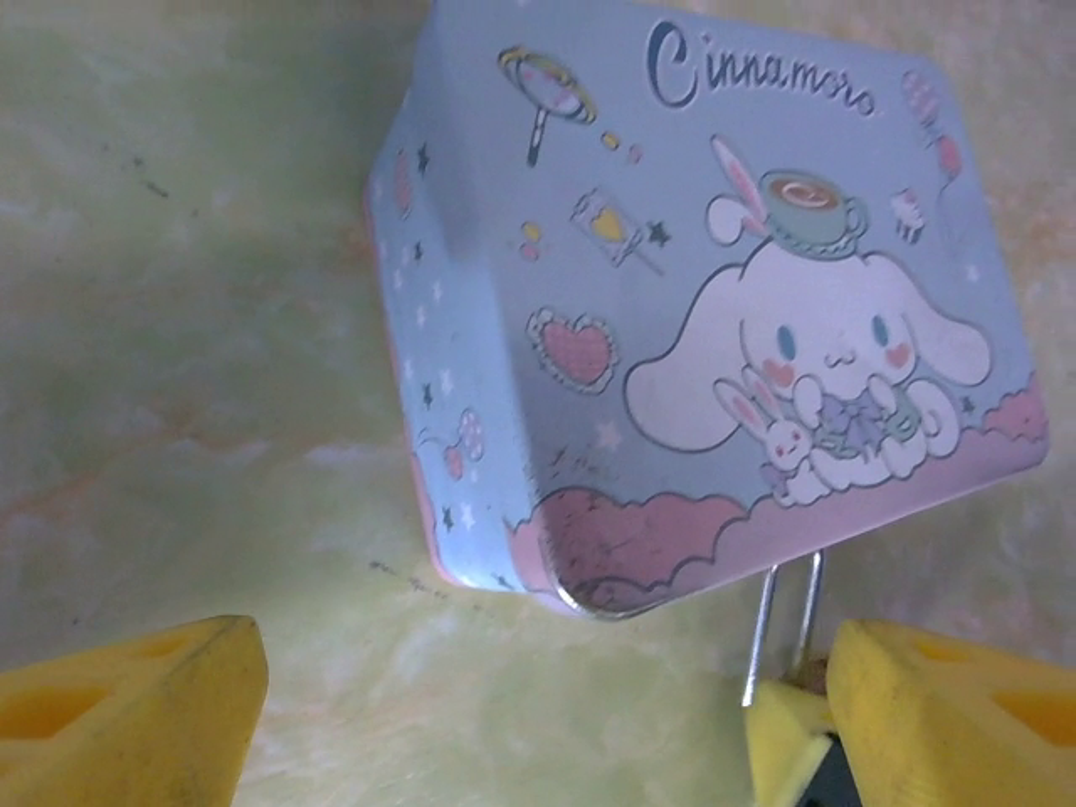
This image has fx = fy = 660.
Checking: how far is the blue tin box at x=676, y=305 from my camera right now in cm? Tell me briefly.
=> In camera coordinates, the blue tin box at x=676, y=305 has a depth of 14.0 centimeters.
